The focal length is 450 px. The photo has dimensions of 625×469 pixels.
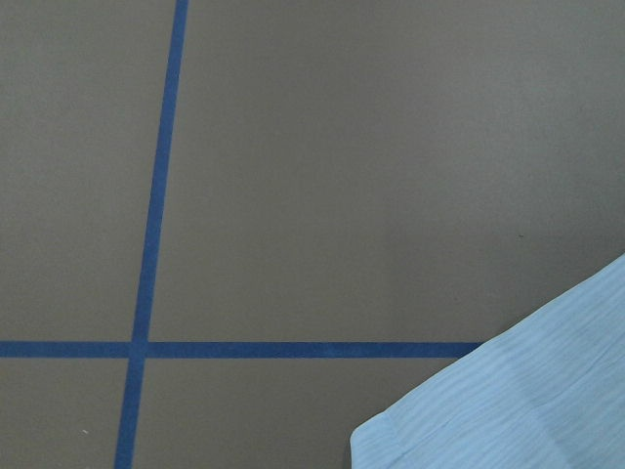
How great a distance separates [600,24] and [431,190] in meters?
0.234

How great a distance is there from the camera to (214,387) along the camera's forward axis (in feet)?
0.906

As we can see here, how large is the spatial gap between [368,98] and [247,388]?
23.0cm

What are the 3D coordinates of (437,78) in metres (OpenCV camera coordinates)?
(0.100, -0.127, 0.364)

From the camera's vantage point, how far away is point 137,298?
0.291m

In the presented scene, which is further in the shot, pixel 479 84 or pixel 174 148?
pixel 479 84

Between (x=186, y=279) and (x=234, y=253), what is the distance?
0.117 ft

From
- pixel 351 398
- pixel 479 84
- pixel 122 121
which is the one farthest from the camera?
pixel 479 84

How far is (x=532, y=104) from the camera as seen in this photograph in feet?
1.188

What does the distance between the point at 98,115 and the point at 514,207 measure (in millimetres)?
311

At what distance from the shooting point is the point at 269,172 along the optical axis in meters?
0.326

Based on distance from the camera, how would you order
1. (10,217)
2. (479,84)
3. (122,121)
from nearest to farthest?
1. (10,217)
2. (122,121)
3. (479,84)

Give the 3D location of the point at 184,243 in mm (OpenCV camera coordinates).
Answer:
(-86, 4, 305)

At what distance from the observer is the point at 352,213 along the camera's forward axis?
0.320 m

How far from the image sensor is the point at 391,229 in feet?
1.045

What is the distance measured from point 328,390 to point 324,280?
2.72 inches

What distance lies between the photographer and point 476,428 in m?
0.276

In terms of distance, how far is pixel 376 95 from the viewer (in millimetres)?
355

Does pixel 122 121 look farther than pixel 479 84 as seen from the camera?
No

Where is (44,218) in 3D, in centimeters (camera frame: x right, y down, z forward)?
(-18.0, -1.3, 30.3)

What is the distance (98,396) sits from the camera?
270 millimetres

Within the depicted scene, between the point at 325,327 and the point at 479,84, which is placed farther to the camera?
the point at 479,84

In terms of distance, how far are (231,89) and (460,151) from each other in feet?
0.590
